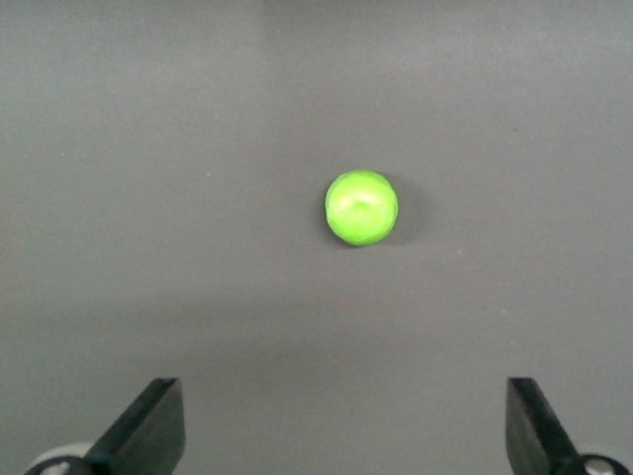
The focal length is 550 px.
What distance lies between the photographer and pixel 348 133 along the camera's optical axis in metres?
0.601

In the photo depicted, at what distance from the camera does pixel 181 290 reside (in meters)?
0.658

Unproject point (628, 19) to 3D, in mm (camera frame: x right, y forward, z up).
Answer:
(331, 543, 232)

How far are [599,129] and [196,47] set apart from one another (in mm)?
449

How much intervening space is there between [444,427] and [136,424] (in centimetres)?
58.6

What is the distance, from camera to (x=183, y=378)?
67.9 cm

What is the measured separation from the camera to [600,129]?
56.8 centimetres

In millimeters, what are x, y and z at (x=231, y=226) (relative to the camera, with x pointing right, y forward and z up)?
(-94, 636, 14)

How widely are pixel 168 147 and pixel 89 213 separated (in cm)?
12.1

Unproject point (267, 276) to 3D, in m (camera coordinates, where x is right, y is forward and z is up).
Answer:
(-0.055, 0.643, -0.043)

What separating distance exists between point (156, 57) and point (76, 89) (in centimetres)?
9.7

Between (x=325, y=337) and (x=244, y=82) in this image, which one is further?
(x=325, y=337)

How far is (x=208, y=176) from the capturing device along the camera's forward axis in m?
0.628

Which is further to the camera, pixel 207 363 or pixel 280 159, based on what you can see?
pixel 207 363

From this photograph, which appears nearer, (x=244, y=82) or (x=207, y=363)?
(x=244, y=82)

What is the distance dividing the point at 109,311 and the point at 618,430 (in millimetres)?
615

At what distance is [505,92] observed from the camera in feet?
1.879

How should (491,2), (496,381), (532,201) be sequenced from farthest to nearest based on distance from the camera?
(496,381)
(532,201)
(491,2)

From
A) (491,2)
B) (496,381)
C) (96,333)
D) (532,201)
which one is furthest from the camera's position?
(96,333)

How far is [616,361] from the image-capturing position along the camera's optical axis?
0.616m

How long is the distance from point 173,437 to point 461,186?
498 mm

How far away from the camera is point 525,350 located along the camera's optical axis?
62.6 cm

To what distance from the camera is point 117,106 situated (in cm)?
62.4
